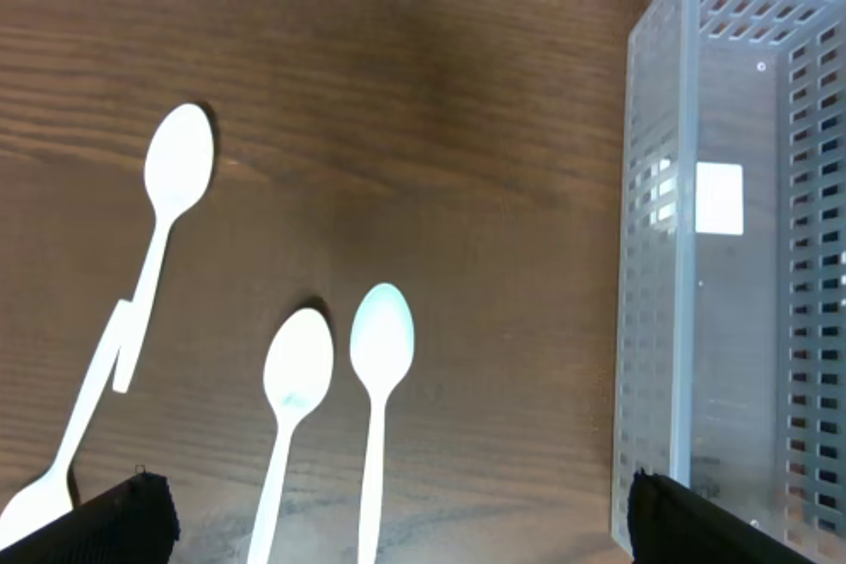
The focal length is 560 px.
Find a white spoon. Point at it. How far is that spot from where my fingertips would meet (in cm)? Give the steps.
Where the fingertips would meet: at (389, 505), depth ≈ 9.5 cm
White spoon: at (180, 147), depth ≈ 32.0 cm
Forward = object depth - fingertip depth = 32.0 - 9.5 = 22.5 cm
Right of the fingertips ≈ -12.3 cm
Down from the fingertips ≈ -12.7 cm
Distance = √(forward² + right² + down²) = √(22.5² + (-12.3)² + (-12.7)²) = 28.6 cm
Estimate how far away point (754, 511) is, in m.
0.338
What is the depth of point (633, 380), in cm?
31.4
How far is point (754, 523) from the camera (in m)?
0.337
